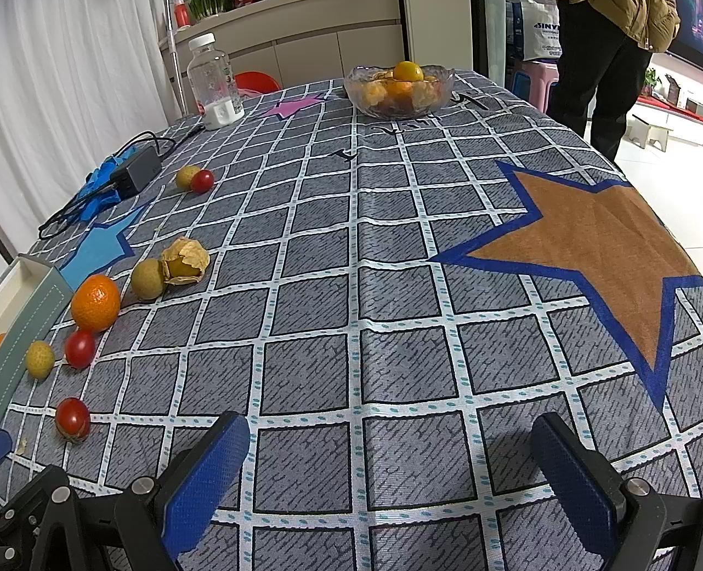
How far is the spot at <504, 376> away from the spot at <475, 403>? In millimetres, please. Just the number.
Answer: 16
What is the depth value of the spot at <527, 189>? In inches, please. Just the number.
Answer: 7.8
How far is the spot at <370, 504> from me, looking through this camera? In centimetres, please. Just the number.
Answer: 9.4
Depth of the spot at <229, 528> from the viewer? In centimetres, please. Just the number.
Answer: 9.3
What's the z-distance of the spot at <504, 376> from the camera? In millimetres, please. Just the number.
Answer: 117
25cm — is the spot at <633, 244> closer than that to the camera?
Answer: Yes.
